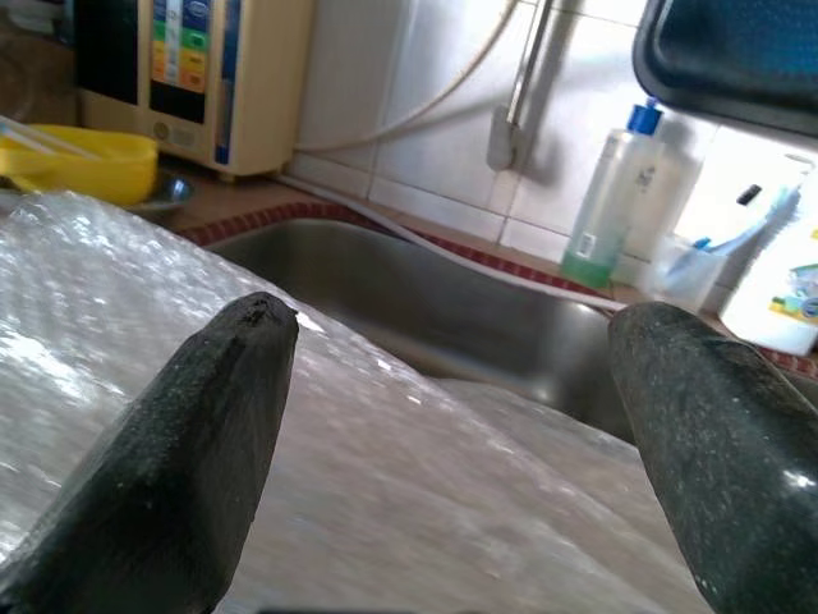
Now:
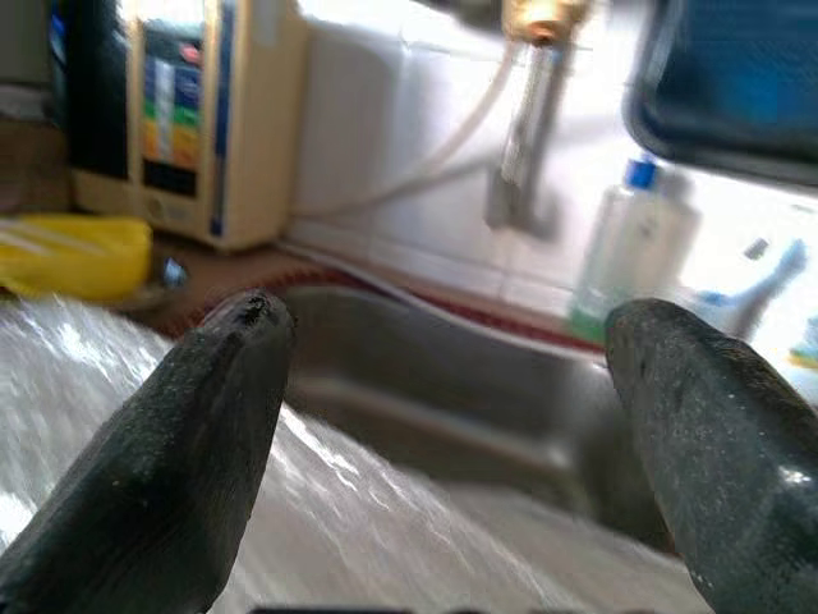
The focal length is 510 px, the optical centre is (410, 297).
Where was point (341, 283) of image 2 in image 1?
[343, 217]
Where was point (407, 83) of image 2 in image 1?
[416, 19]
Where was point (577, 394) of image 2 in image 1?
[565, 333]
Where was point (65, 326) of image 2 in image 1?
[76, 215]
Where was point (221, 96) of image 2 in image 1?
[231, 18]
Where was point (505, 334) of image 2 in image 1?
[500, 272]
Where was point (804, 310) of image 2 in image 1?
[790, 259]
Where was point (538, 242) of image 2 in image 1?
[538, 186]
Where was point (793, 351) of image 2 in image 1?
[776, 298]
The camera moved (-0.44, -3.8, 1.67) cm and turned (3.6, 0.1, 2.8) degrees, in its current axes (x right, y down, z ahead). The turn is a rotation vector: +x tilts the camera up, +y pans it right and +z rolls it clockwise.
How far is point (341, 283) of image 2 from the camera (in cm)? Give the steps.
Same point in image 1: (343, 217)
Lens distortion: small
Without the rotation = (343, 217) rotated by (-3.6, -0.1, -2.8) degrees = (340, 253)
Disparity in y = 253 - 283 = -30 px
Pixels from centre = 253 - 297 = -44 px
Depth = (focal length · move down - pixels from centre · move ahead) / disparity = (510 · (-3.8) - (-44) · 1.67) / (-30) = (-1938 - (-73.48)) / (-30) = -1864.52 / (-30) = 62.2 cm
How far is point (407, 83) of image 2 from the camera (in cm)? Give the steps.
Same point in image 1: (416, 19)
Lens distortion: small
Without the rotation = (416, 19) rotated by (-3.6, -0.1, -2.8) degrees = (403, 59)
Disparity in y = 59 - 83 = -24 px
Pixels from centre = 59 - 297 = -238 px
Depth = (focal length · move down - pixels from centre · move ahead) / disparity = (510 · (-3.8) - (-238) · 1.67) / (-24) = (-1938 - (-397.46)) / (-24) = -1540.54 / (-24) = 64.2 cm
